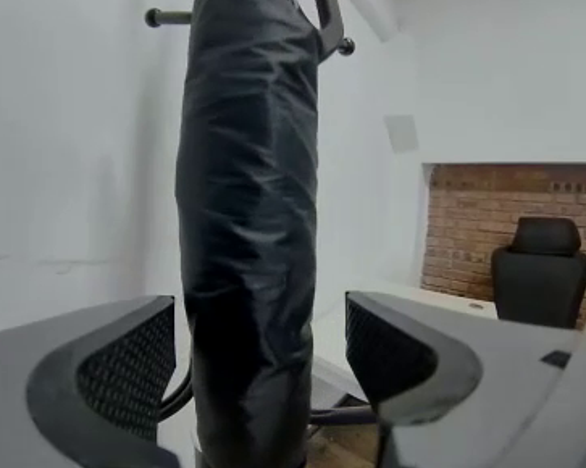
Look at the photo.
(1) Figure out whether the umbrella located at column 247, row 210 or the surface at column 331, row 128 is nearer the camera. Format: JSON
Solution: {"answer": "umbrella located at column 247, row 210"}
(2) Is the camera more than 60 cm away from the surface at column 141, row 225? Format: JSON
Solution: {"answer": false}
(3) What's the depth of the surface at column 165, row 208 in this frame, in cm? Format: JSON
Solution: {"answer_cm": 41.3}
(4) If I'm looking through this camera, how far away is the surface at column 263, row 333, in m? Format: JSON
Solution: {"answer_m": 0.112}
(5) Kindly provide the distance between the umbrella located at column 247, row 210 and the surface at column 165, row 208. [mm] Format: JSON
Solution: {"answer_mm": 383}
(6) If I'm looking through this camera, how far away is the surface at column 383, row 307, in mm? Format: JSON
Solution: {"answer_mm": 108}
